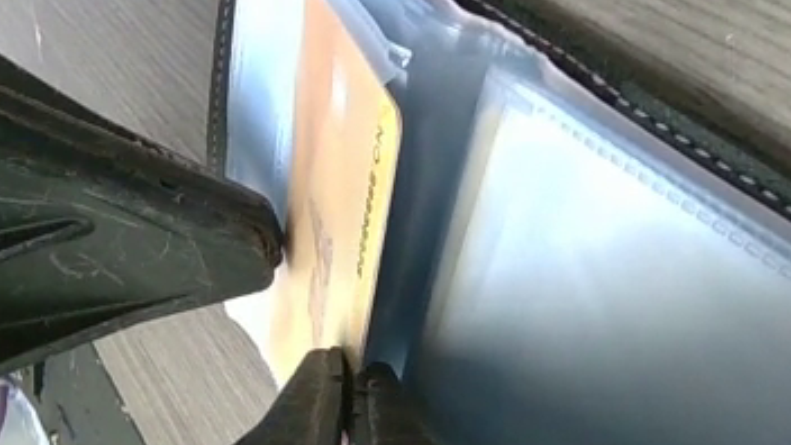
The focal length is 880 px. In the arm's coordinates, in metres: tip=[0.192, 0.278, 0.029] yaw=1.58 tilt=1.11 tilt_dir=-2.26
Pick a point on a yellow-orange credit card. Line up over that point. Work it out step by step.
Yellow-orange credit card: at (347, 115)
Where the gripper would land: (420, 355)
Gap right in the picture: about -0.001 m
Gap up in the picture: about 0.043 m
Picture right, in the arm's axes = (cos(yaw), sin(yaw)) = (cos(1.58), sin(1.58)) = (-0.009, 1.000)
Picture up, in the arm's axes = (-sin(yaw), cos(yaw)) = (-1.000, -0.009)
Move = gap right * picture right + gap up * picture up = -0.001 * (-0.009, 1.000) + 0.043 * (-1.000, -0.009) = (-0.043, -0.001) m
New position = tip + move = (0.192, 0.278) + (-0.043, -0.001) = (0.149, 0.277) m
Distance to move = sqrt((-0.043)^2 + (-0.001)^2) = 0.043 m
Lined up before moving (within 0.02 m)? 0.043 >= 0.02, so no
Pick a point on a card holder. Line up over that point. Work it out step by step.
Card holder: at (637, 322)
Where the gripper would land: (420, 355)
Gap right in the picture: about 0.052 m
Gap up in the picture: about 0.023 m
Picture right, in the arm's axes = (cos(yaw), sin(yaw)) = (cos(1.58), sin(1.58)) = (-0.009, 1.000)
Picture up, in the arm's axes = (-sin(yaw), cos(yaw)) = (-1.000, -0.009)
Move = gap right * picture right + gap up * picture up = 0.052 * (-0.009, 1.000) + 0.023 * (-1.000, -0.009) = (-0.023, 0.052) m
New position = tip + move = (0.192, 0.278) + (-0.023, 0.052) = (0.169, 0.330) m
Distance to move = sqrt((-0.023)^2 + 0.052^2) = 0.057 m
Lined up before moving (within 0.02 m)? 0.057 >= 0.02, so no
